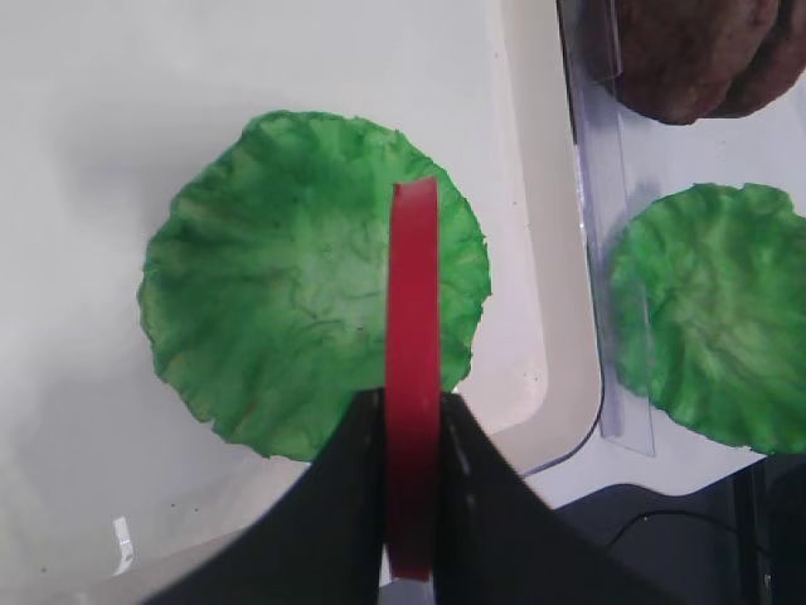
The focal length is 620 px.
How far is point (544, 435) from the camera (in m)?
0.27
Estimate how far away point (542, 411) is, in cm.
27.6
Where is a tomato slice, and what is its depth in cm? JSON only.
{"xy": [414, 417], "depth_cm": 9.6}
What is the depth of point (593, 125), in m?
0.27
